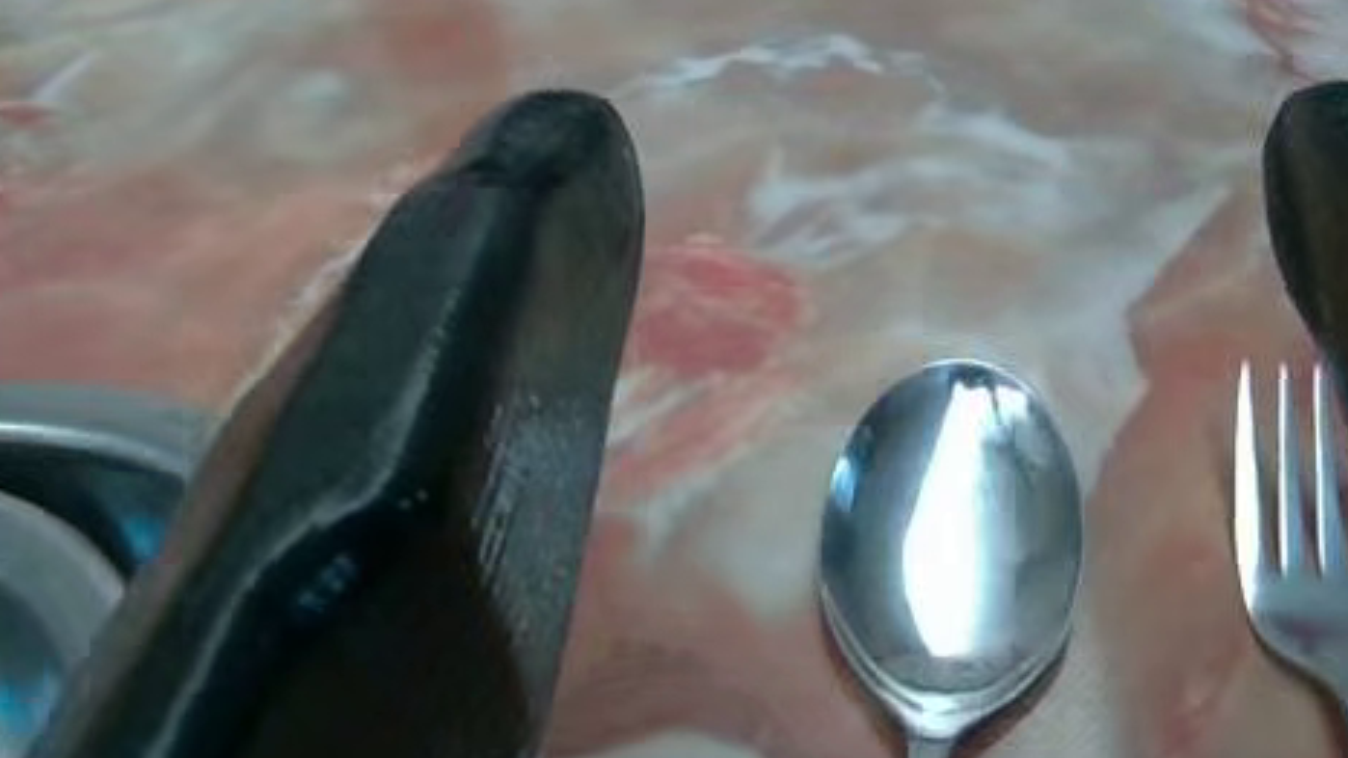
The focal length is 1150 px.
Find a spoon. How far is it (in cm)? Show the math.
Location: (947, 548)
Opposite edges: (820, 591), (1074, 591)
Apparent size = 1074 - 820 = 254 px
Actual size ~ 3.6 cm
Depth = focal length * actual size / apparent size = 1150 * 3.6 / 254 = 16.3 cm
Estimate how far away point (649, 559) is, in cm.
17.3
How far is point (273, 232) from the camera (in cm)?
24.4
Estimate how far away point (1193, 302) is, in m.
0.224
